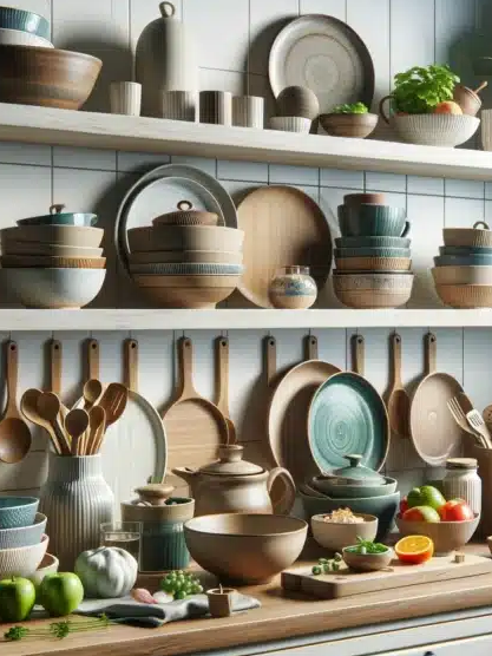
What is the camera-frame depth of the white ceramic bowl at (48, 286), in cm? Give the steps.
Edge pixels: (6, 284), (103, 284)
Actual span across the line of sight ~ 18.4 cm
Span in the image = 103 - 6 = 97 px
Focal length ~ 1230 px
Distance from the camera = focal length * actual span / span in the image = 1230 * 18.4 / 97 = 233.3 cm
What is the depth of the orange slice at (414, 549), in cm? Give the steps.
Edge pixels: (393, 549), (434, 549)
Actual span across the line of sight ~ 8.2 cm
Span in the image = 434 - 393 = 41 px
Distance from the camera = focal length * actual span / span in the image = 1230 * 8.2 / 41 = 246.0 cm
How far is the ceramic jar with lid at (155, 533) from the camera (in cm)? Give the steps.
Edge pixels: (158, 483), (158, 572)
Actual span across the line of sight ~ 17.6 cm
Span in the image = 572 - 483 = 89 px
Distance from the camera = focal length * actual span / span in the image = 1230 * 17.6 / 89 = 243.2 cm
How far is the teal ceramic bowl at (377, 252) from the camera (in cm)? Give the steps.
Edge pixels: (334, 252), (410, 252)
Actual span across the line of sight ~ 17.6 cm
Span in the image = 410 - 334 = 76 px
Distance from the camera = focal length * actual span / span in the image = 1230 * 17.6 / 76 = 284.8 cm
